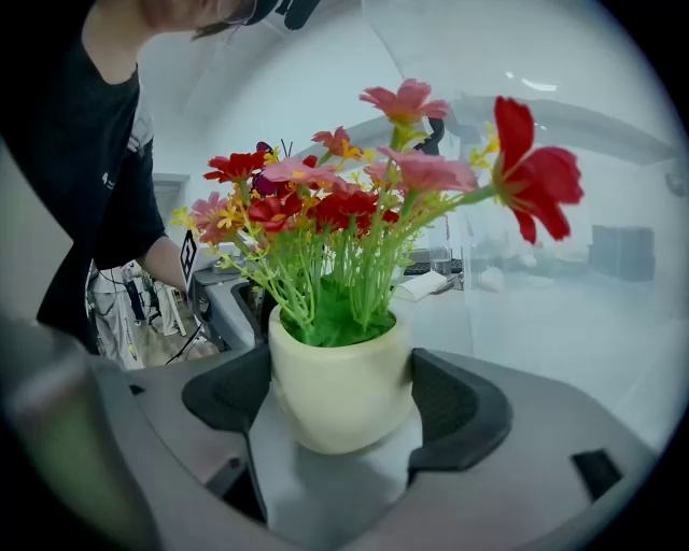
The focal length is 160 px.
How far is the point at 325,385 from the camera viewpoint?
3.02 inches

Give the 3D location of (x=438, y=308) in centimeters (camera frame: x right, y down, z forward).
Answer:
(19.6, 7.7, 29.8)

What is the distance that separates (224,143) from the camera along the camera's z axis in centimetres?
128.2

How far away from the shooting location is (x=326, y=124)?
0.742 m

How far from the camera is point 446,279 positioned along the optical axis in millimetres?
421

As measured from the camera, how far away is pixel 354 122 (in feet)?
2.193

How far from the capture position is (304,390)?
0.280ft

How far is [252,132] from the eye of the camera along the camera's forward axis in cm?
104.1

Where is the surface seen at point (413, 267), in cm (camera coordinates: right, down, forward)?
(28.0, -1.1, 60.7)

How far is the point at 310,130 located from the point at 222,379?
1.169 metres

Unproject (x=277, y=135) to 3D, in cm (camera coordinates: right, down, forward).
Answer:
(-46.6, -97.0, 92.3)

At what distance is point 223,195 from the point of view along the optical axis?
1421 mm

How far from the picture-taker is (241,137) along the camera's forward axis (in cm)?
111.8
